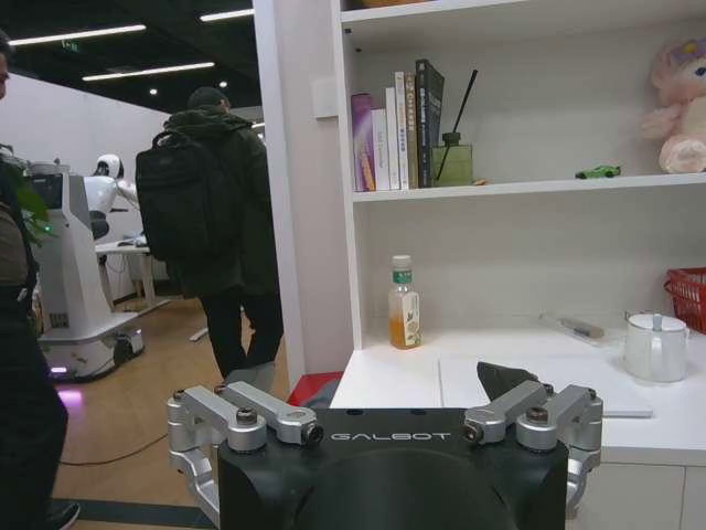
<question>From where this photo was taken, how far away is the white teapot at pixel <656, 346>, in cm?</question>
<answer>72.6 cm.</answer>
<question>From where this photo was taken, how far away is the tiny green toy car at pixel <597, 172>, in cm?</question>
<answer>86.3 cm.</answer>
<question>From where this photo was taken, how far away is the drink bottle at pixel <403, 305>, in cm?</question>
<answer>92.7 cm.</answer>
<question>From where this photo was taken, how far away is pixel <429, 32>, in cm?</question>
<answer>91.6 cm.</answer>
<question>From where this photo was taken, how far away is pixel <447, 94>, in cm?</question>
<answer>104.8 cm.</answer>
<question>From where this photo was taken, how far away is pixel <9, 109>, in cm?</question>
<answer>347.6 cm.</answer>
